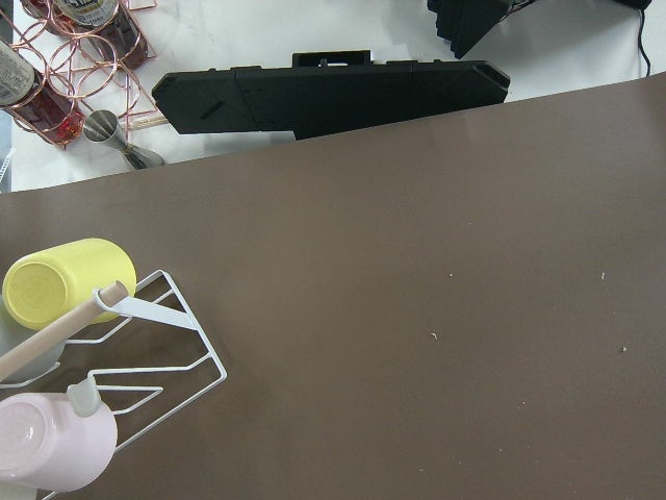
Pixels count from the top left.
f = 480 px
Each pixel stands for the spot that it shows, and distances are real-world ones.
Point (417, 250) lies at a distance from point (342, 177) of about 11.3 centimeters.
The depth of point (40, 240) is 53.4 centimeters.
Ranking point (72, 308) and point (590, 108) by depth, the farther comes out as point (590, 108).
The segment joining point (40, 240) and point (218, 200) has a length of 20.3 centimeters.
From where the picture was taken, point (200, 484) is about 46.0 centimeters away.
